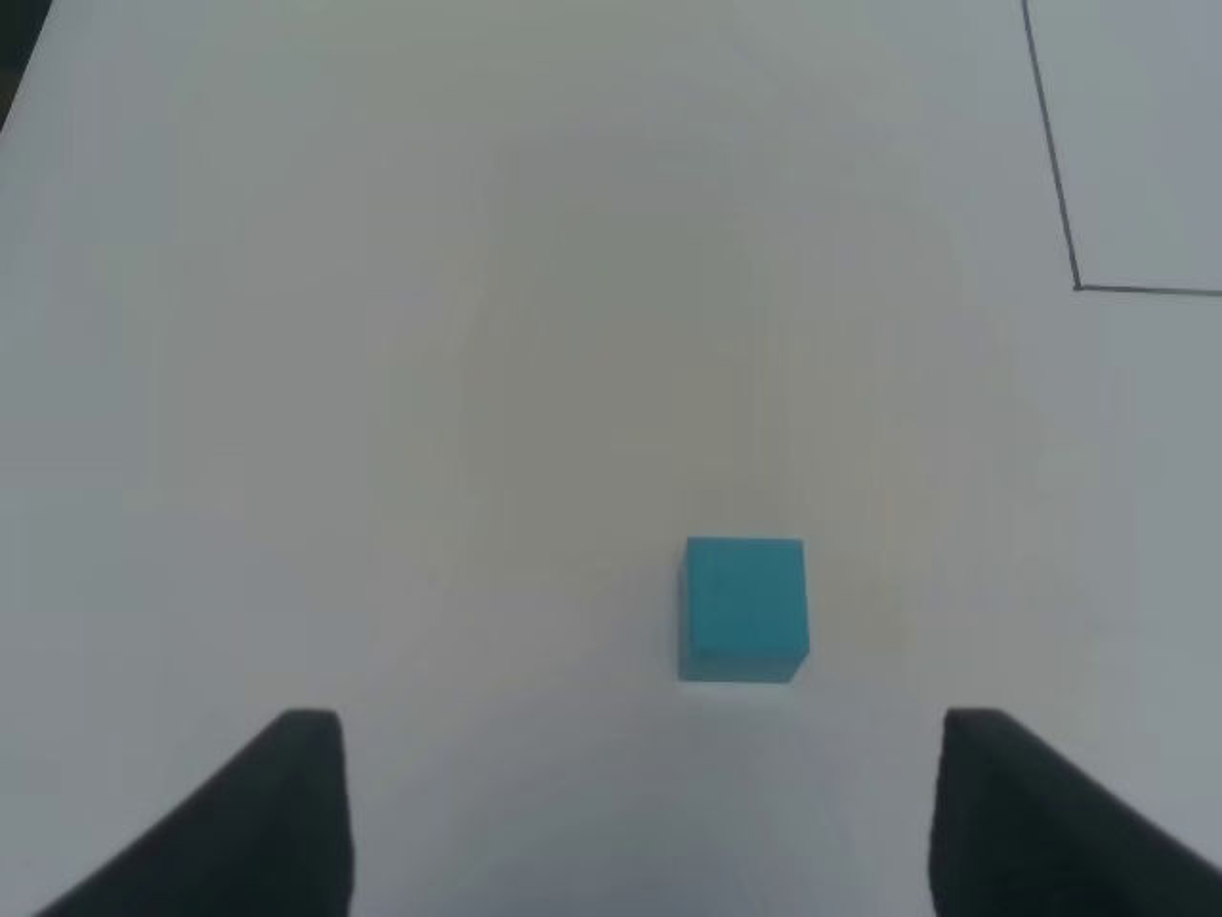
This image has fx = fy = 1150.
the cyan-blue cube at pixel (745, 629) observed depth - 37.0 cm.
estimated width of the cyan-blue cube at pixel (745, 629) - 4.0 cm.
